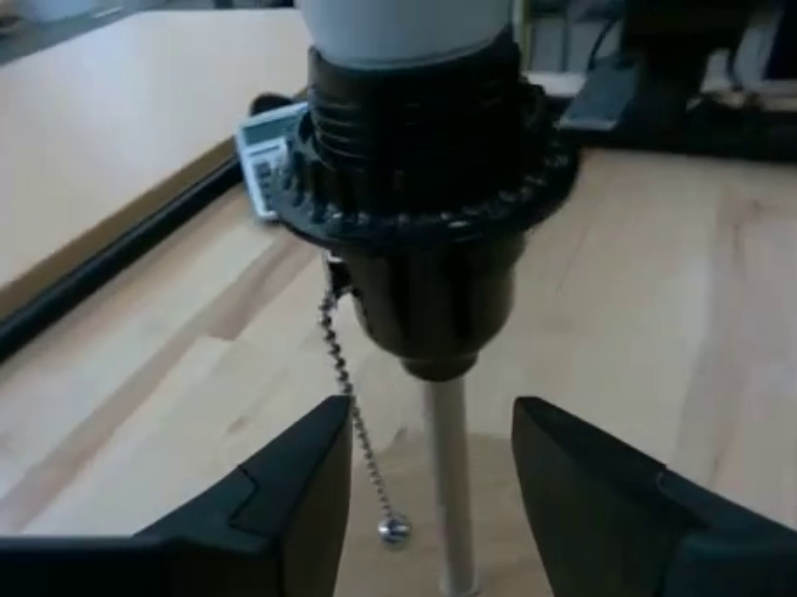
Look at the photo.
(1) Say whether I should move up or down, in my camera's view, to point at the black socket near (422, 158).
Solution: up
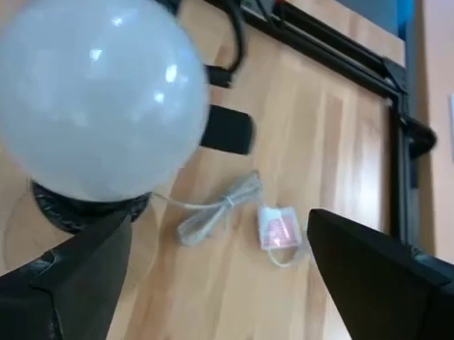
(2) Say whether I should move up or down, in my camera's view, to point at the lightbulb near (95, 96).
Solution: up
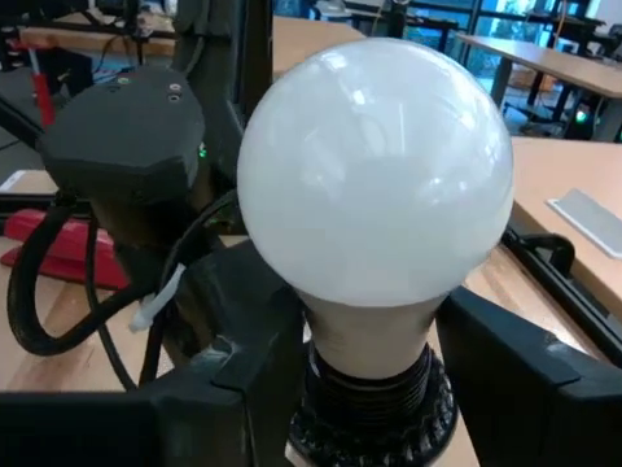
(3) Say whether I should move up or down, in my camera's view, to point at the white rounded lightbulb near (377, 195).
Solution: up
